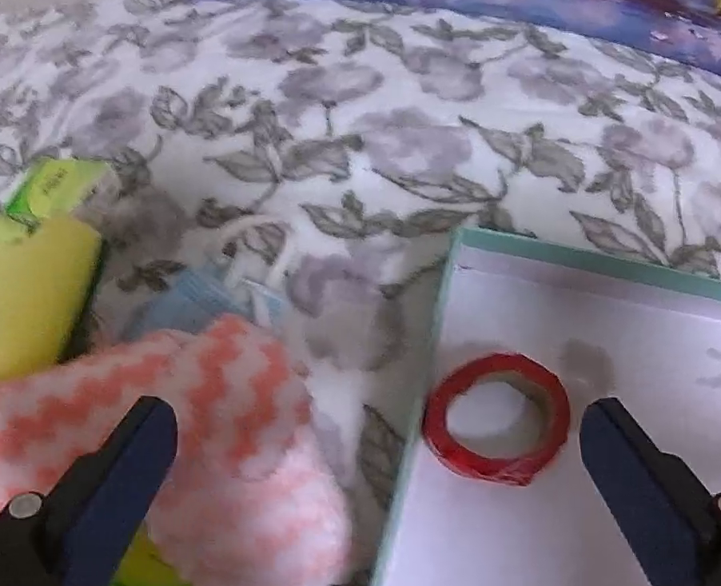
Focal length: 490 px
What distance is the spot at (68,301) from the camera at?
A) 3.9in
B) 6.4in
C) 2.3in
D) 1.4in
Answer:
B
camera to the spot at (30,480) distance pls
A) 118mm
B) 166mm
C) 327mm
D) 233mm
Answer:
A
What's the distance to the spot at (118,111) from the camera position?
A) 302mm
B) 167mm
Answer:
A
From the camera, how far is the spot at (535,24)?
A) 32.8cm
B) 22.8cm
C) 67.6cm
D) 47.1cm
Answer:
A
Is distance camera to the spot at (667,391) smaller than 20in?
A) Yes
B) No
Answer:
A
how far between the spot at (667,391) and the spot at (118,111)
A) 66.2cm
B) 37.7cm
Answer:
B
